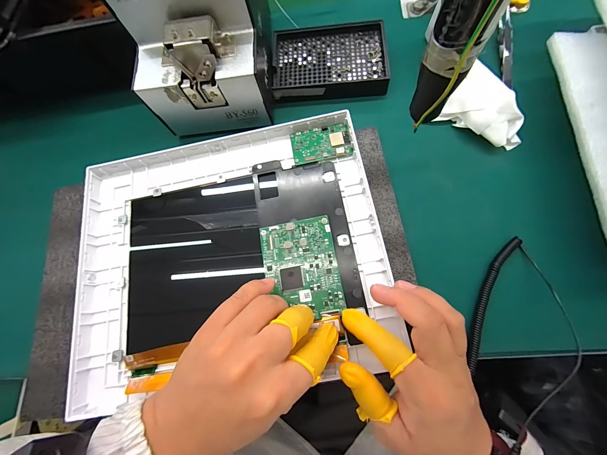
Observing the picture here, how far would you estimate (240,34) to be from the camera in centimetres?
24.9

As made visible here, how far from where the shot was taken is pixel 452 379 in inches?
6.91

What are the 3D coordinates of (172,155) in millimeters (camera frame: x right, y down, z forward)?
(-153, -84, 299)

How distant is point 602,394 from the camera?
438 mm

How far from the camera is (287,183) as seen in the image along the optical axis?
0.270 meters

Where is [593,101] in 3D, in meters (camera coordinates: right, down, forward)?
(0.265, -0.116, 0.234)

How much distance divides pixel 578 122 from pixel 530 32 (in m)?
0.179

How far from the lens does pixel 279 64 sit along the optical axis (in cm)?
32.0

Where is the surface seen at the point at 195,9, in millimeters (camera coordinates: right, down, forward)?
(-99, -199, 234)

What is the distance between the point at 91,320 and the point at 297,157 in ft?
0.896

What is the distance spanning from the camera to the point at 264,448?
36.5 centimetres

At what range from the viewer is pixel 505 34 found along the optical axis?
0.302 meters

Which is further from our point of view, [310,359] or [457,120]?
[457,120]

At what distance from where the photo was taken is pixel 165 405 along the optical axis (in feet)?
0.549

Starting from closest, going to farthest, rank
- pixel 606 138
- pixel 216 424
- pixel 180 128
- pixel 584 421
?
pixel 216 424
pixel 606 138
pixel 180 128
pixel 584 421

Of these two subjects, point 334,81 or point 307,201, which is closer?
point 307,201

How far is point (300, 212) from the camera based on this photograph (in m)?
0.260

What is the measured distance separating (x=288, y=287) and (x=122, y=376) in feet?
0.598

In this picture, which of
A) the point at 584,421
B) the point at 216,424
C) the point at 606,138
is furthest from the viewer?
the point at 584,421

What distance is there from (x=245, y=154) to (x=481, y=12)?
0.227 meters

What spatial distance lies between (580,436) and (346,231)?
60.7 cm

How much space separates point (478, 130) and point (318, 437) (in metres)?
0.462

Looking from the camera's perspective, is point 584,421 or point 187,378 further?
point 584,421
